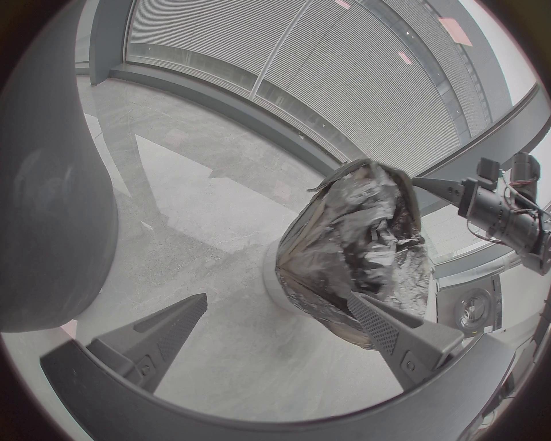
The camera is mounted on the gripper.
> delta depth point x=229, y=137 vs point x=206, y=217? Give it in inches. Format: JSON
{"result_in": 4.1}
> Can you see whether point x=272, y=88 or point x=202, y=173 is farther from the camera? Format: JSON
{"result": "point x=272, y=88"}
> camera to point x=316, y=131 distance pls
Give it in inches. Format: JSON
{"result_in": 18.9}
> As seen in the photo, which lies farther from the camera: point x=263, y=268 or point x=221, y=102? Format: JSON
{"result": "point x=221, y=102"}
